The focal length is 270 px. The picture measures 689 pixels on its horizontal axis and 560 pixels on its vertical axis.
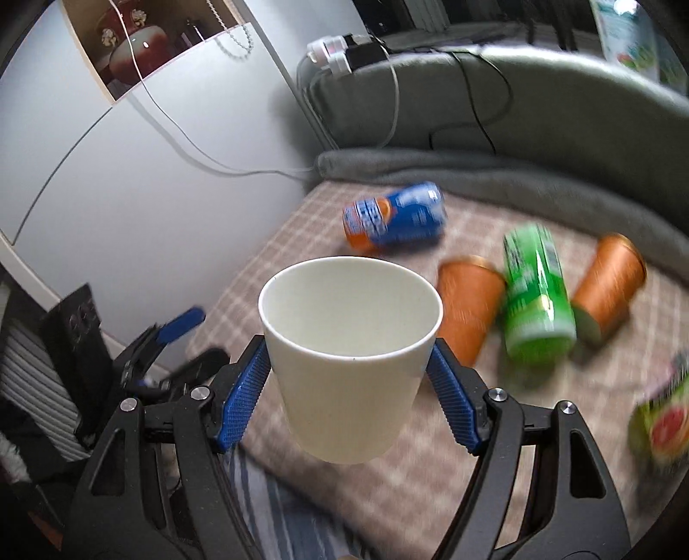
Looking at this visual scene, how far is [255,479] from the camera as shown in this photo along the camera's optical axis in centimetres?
22.6

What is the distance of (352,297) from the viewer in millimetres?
140

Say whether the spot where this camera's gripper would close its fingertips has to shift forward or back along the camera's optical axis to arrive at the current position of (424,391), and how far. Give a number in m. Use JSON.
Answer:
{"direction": "forward", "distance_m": 0.086}

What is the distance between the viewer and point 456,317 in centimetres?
19.1

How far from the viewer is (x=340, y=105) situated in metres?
0.414

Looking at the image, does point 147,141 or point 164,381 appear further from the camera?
point 147,141

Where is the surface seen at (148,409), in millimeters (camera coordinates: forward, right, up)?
(62, -67, -47)

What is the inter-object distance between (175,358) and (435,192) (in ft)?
1.907

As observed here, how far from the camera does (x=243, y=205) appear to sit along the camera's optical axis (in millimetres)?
488

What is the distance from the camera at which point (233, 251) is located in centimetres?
50.3

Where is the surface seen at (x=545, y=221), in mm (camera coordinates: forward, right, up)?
(263, 253, 65)

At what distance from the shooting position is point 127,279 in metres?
0.362

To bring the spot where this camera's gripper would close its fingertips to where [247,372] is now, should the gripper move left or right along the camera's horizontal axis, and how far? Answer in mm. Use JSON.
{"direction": "left", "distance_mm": 37}

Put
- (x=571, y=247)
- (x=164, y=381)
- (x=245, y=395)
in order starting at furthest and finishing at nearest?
(x=571, y=247)
(x=164, y=381)
(x=245, y=395)

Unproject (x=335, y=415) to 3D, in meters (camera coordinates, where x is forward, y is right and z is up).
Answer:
(0.094, -0.004, -0.056)

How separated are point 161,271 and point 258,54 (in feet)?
1.525

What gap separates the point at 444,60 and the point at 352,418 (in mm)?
374

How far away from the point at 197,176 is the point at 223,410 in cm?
46.0

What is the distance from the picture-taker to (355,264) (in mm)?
134

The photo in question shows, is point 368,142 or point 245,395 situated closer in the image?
point 245,395

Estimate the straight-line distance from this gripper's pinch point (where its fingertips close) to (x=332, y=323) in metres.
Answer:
0.018

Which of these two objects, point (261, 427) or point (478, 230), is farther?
point (478, 230)

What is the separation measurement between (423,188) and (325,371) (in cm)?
26.5

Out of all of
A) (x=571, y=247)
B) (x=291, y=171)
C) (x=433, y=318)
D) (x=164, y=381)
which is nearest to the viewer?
(x=433, y=318)

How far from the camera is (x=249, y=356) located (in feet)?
0.319

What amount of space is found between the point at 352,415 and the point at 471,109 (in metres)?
0.356

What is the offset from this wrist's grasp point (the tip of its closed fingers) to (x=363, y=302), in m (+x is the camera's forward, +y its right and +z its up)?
(0.011, 0.008, 0.021)
